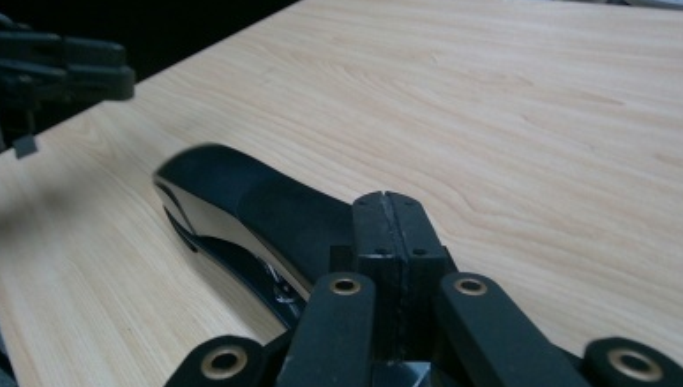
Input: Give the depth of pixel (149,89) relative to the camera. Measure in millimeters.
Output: I'd estimate 481 mm.
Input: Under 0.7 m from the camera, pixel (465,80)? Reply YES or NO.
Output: YES.
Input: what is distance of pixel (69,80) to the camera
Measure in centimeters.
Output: Approximately 26.5 cm.
